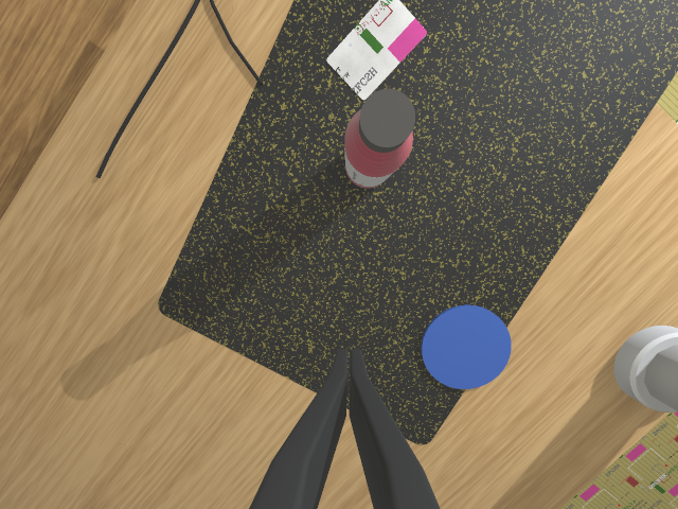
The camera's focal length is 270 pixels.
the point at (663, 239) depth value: 11 in
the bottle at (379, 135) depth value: 6 in
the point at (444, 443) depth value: 13 in
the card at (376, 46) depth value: 10 in
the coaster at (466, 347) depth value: 12 in
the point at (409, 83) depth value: 11 in
